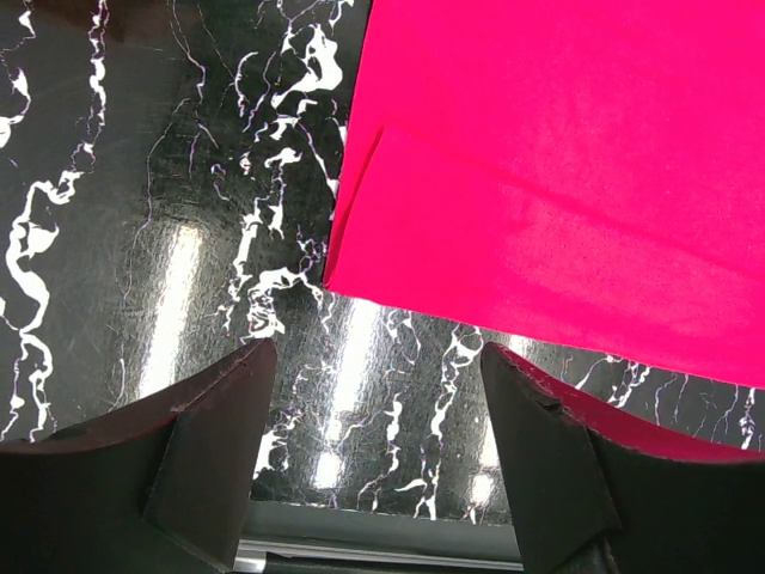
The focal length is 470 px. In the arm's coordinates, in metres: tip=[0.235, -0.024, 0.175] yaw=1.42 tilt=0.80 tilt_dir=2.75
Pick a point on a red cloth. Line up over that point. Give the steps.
Red cloth: pixel (554, 178)
Where the gripper would land: (320, 298)
Gap right in the picture ≈ 0.167 m
Gap up in the picture ≈ 0.085 m
Picture right, in the arm's axes = (cos(yaw), sin(yaw)) = (cos(1.42), sin(1.42)) = (0.150, 0.989)
Picture up, in the arm's axes = (-sin(yaw), cos(yaw)) = (-0.989, 0.150)
Move = gap right × picture right + gap up × picture up = 0.167 × (0.150, 0.989) + 0.085 × (-0.989, 0.150) = (-0.059, 0.178) m
Goal = tip + move = (0.235, -0.024) + (-0.059, 0.178) = (0.176, 0.154) m
Length of the move = √((-0.059)² + 0.178²) = 0.188 m
Lined up before moving (within 0.02 m)? 0.188 ≥ 0.02, so no
